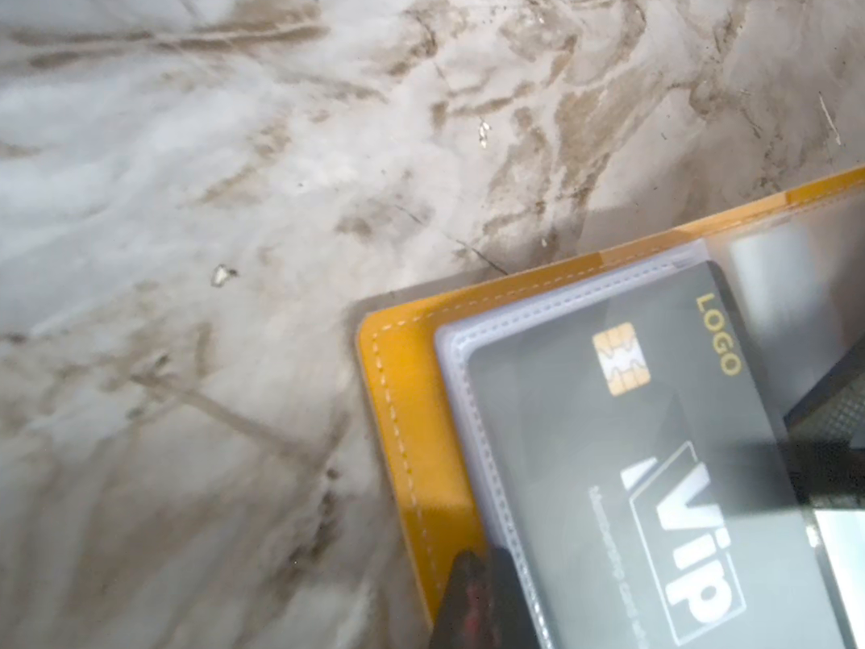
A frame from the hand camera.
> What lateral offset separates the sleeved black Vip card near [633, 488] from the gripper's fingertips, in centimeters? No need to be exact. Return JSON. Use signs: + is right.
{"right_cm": 3}
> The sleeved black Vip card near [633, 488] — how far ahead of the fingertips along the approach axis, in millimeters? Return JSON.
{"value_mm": 9}
